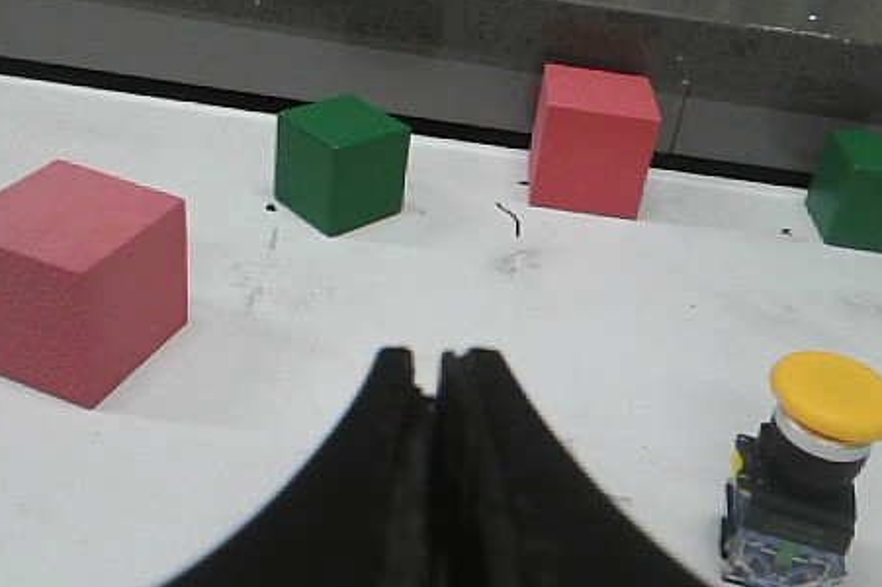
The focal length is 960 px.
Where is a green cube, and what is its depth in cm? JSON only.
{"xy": [341, 155], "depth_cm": 44.3}
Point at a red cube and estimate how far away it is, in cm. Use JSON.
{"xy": [67, 263], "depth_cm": 31.8}
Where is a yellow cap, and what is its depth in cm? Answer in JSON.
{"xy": [832, 394], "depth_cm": 28.5}
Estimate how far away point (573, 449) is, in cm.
35.5
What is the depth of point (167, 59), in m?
0.57
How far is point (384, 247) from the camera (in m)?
0.46
